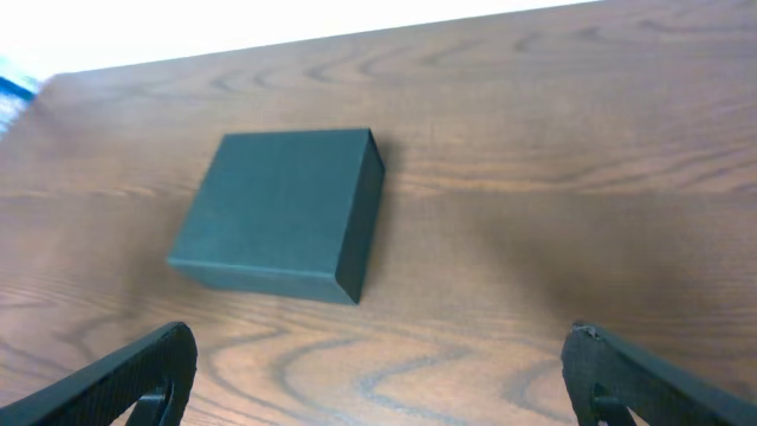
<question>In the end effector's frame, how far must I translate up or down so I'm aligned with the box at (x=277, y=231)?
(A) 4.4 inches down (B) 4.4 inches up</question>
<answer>(A) 4.4 inches down</answer>
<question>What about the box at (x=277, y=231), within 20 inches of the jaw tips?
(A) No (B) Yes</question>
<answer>(B) Yes</answer>
